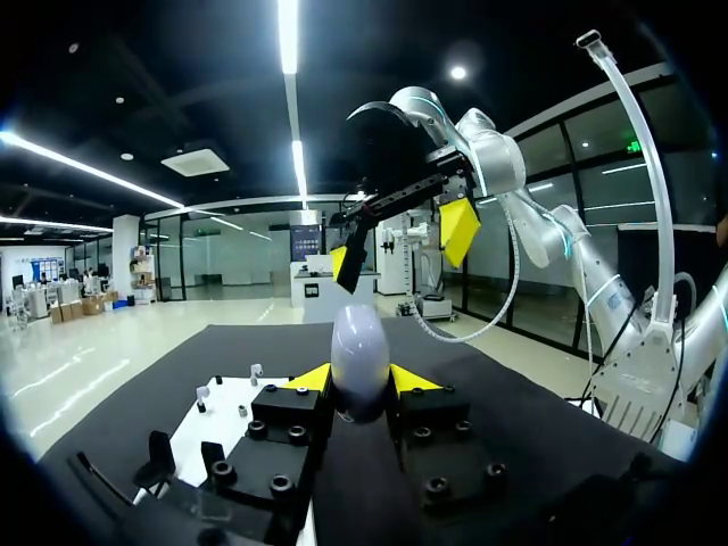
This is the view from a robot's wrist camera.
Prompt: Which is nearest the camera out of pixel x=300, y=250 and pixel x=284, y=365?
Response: pixel x=284, y=365

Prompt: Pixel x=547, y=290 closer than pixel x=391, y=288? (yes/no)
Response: Yes

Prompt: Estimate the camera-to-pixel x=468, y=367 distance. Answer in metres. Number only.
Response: 0.37

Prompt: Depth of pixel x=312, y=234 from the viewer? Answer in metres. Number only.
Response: 4.29

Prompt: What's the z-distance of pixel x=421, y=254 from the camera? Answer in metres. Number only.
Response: 3.43

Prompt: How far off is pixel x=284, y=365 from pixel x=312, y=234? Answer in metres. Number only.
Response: 4.10

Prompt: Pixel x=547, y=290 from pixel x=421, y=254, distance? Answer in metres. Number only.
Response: 1.86

